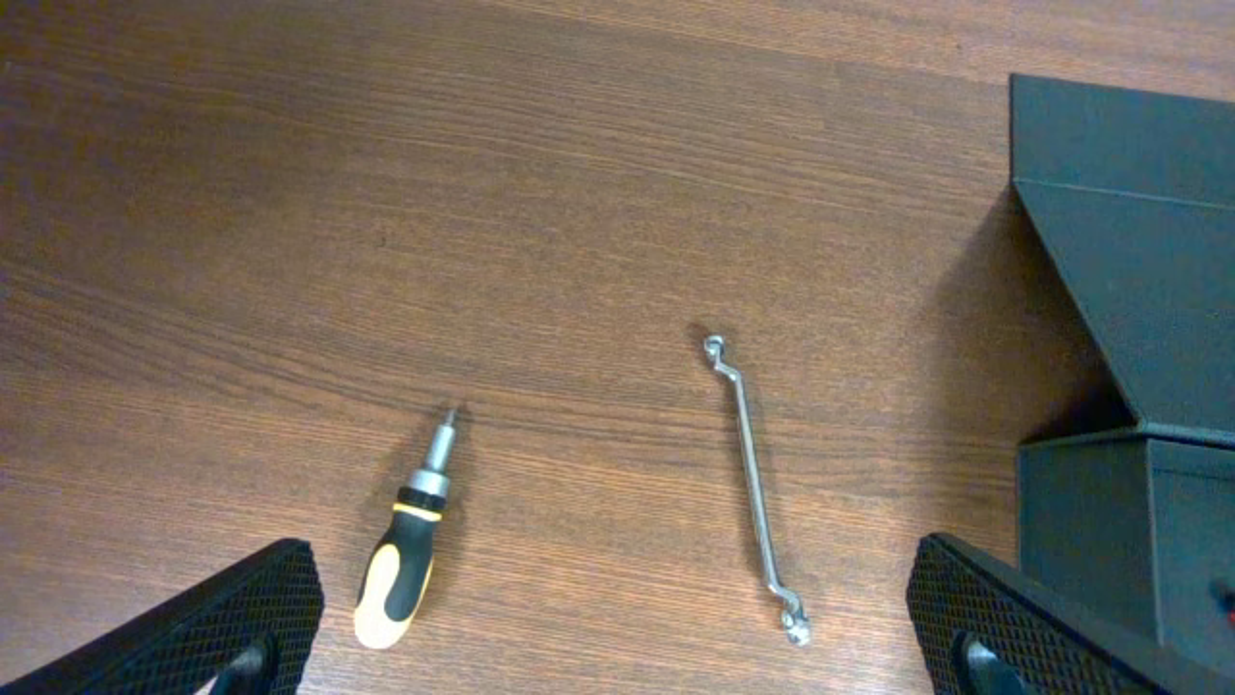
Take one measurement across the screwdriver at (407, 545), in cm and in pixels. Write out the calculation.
True size ≈ 11.8 cm
Edge pixels: (370, 648), (454, 415)
Size in the image = √((454 - 370)² + (648 - 415)²) = 248 px
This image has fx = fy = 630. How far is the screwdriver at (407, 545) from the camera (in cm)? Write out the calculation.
Depth = focal length · true size / size in the image = 630 · 11.8 / 248 = 30.0 cm
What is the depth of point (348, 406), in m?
0.344
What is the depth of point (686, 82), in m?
0.399
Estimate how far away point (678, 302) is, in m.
0.364
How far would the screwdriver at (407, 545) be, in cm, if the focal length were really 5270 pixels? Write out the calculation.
Depth = focal length · true size / size in the image = 5270 · 11.8 / 248 = 250.8 cm
